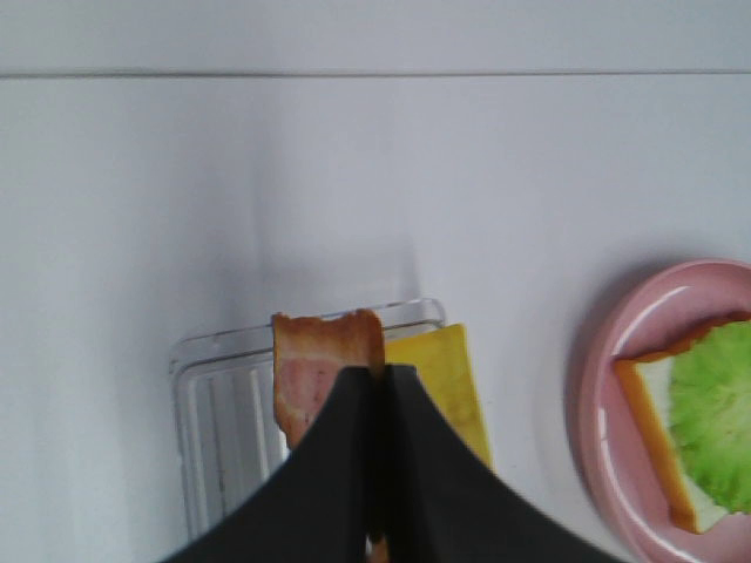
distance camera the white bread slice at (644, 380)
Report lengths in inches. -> 13.8 in.
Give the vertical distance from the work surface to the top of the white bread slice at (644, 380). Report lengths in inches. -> 1.1 in.
